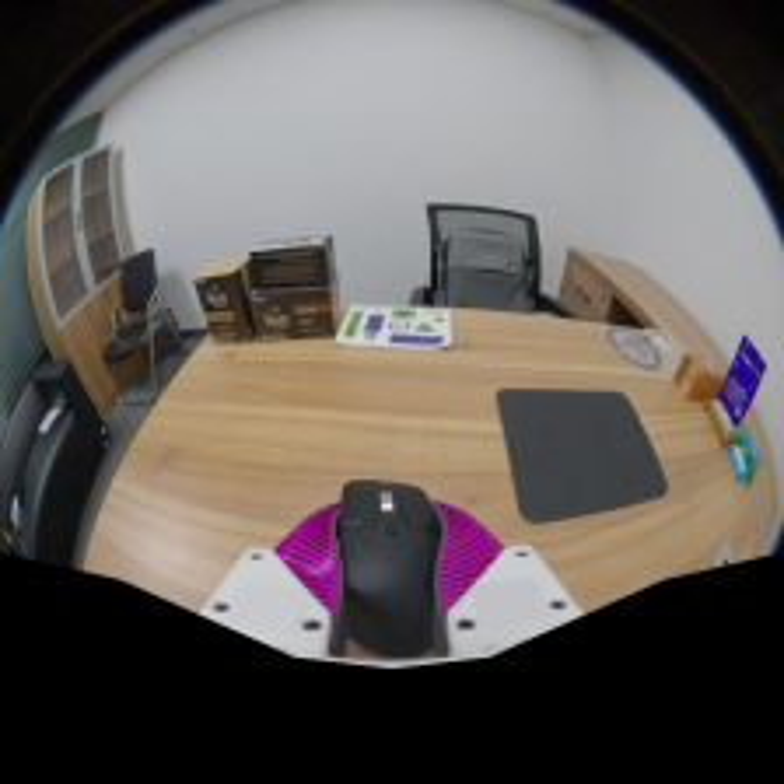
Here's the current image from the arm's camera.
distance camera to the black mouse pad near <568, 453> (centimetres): 33.7
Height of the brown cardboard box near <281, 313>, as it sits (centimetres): 9.1
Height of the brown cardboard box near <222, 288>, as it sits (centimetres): 14.9
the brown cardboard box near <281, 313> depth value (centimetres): 49.2
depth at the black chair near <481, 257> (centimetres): 88.3
